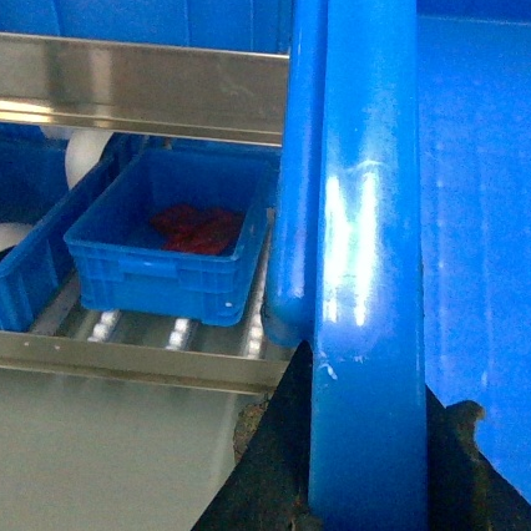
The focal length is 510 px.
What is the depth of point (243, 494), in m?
0.061
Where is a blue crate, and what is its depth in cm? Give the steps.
Pixel: (126, 274)
Endpoints: (78, 220), (261, 245)
Size in the image = sqrt((261 - 78)**2 + (245 - 220)**2) = 185 px
Actual size ~ 32.1 cm
Distance from the camera = focal length * actual size / size in the image = 510 * 32.1 / 185 = 88.5 cm
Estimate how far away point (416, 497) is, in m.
0.065
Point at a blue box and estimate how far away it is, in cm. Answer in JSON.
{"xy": [4, 288], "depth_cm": 82.1}
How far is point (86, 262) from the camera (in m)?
0.862
